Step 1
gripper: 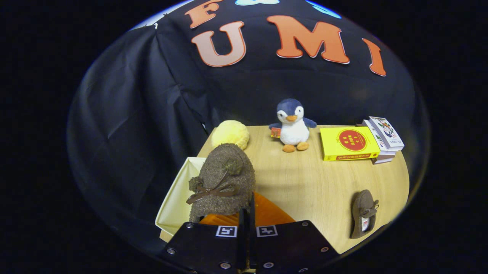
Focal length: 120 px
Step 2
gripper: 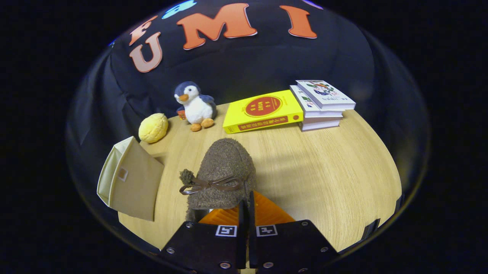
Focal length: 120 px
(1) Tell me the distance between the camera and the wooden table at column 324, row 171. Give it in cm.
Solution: 25.3 centimeters
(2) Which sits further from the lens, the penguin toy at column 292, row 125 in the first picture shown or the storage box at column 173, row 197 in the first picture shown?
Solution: the penguin toy
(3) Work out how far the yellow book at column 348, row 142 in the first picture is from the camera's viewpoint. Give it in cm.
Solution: 37.7 centimeters
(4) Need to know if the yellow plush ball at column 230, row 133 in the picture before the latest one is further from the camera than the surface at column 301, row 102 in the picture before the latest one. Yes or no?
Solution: no
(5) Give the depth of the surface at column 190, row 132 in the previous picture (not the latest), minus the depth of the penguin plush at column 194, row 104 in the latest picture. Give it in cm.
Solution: 45.0 centimeters
